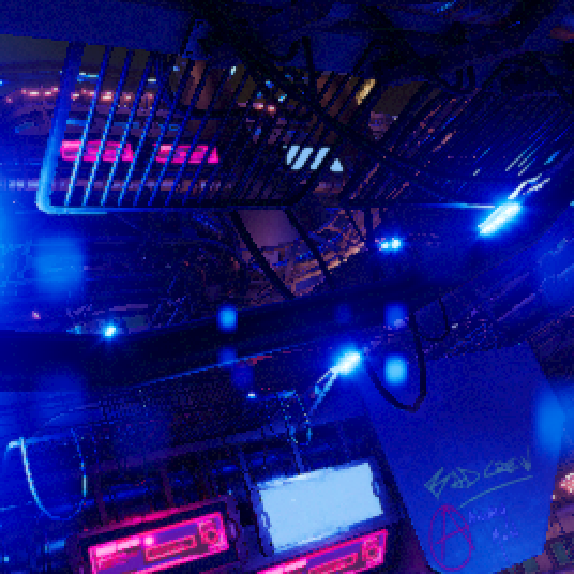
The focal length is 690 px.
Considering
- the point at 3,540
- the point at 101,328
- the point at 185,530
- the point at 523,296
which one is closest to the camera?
the point at 3,540

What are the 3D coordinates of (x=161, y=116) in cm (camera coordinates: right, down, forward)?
(-1243, -1662, 7030)

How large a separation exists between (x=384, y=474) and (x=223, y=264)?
13383mm

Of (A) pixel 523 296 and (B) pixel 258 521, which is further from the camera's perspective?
(A) pixel 523 296

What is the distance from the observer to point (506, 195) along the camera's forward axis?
9.61 metres

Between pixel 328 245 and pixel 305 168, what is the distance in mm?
29081

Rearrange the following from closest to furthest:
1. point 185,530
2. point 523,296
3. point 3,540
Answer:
point 3,540, point 185,530, point 523,296

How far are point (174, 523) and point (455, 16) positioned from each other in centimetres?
1260

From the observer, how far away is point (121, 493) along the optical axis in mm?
14977

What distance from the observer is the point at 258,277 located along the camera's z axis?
3619 centimetres

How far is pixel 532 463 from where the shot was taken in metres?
19.9

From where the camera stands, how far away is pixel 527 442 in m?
20.3

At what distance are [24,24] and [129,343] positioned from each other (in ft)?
11.7

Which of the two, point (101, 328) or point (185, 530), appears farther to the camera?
point (101, 328)

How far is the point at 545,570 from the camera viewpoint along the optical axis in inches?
1315

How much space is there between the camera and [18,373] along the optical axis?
4.66 feet

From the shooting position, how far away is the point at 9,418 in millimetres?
47027

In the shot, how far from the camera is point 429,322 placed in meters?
29.0

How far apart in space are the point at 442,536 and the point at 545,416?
6153 mm

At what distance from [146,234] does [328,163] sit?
17.5 m

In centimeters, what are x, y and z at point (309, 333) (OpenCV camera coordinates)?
(6, 13, 180)

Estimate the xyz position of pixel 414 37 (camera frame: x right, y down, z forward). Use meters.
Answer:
(1.04, -2.00, 5.74)
